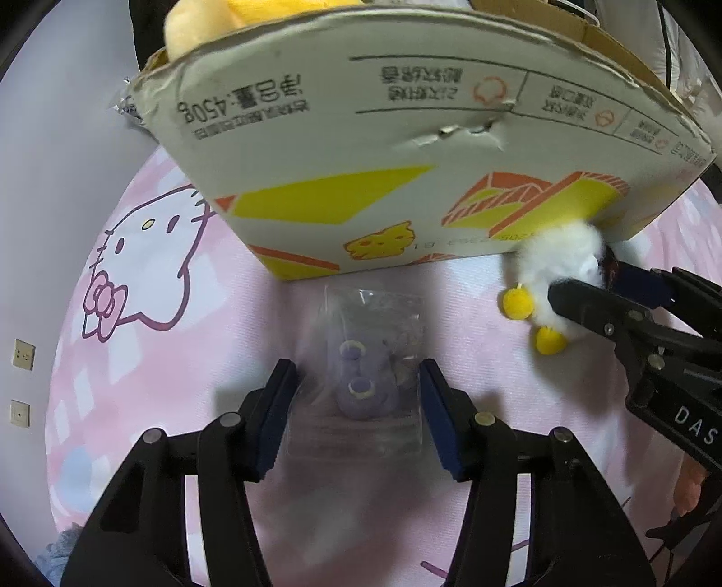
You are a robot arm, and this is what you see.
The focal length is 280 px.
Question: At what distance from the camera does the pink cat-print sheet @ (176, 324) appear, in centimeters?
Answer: 13.1 centimeters.

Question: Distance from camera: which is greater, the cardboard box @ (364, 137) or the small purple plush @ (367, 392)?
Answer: The small purple plush.

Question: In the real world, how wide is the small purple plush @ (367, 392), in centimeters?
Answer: 2.2 centimeters.

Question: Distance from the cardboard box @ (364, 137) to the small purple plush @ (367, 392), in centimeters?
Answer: 9.1 centimeters.

